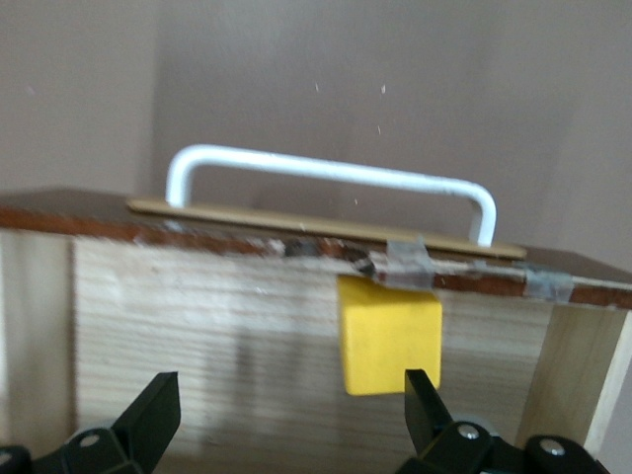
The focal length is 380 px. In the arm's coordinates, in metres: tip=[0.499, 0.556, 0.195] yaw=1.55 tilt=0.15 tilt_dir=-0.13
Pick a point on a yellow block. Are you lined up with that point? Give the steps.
Yellow block: pixel (387, 335)
Spot straight below the gripper: (301, 305)
Error right in the picture ≈ 0.044 m
Error up in the picture ≈ 0.007 m (measured in the arm's xy plane; from this camera angle, the point appears below the landing spot)
Picture right, in the arm's axes = (cos(yaw), sin(yaw)) = (cos(1.55), sin(1.55)) = (0.021, 1.000)
Picture up, in the arm's axes = (-sin(yaw), cos(yaw)) = (-1.000, 0.021)
Move = error right · picture right + error up · picture up = 0.044 · (0.021, 1.000) + 0.007 · (-1.000, 0.021) = (-0.006, 0.044) m
Goal = tip + move = (0.499, 0.556) + (-0.006, 0.044) = (0.493, 0.600) m
Length of the move = √((-0.006)² + 0.044²) = 0.044 m
Lined up (within 0.02 m)? 0.044 ≥ 0.02, so no
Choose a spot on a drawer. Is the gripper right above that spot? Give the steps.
Drawer: pixel (288, 409)
Spot straight below the gripper: (301, 305)
Error right in the picture ≈ -0.010 m
Error up in the picture ≈ -0.072 m
Picture right, in the arm's axes = (cos(yaw), sin(yaw)) = (cos(1.55), sin(1.55)) = (0.021, 1.000)
Picture up, in the arm's axes = (-sin(yaw), cos(yaw)) = (-1.000, 0.021)
Move = error right · picture right + error up · picture up = -0.010 · (0.021, 1.000) + (-0.072) · (-1.000, 0.021) = (0.072, -0.012) m
Goal = tip + move = (0.499, 0.556) + (0.072, -0.012) = (0.571, 0.544) m
Length of the move = √(0.072² + (-0.012)²) = 0.073 m
Lined up (within 0.02 m)? 0.073 ≥ 0.02, so no
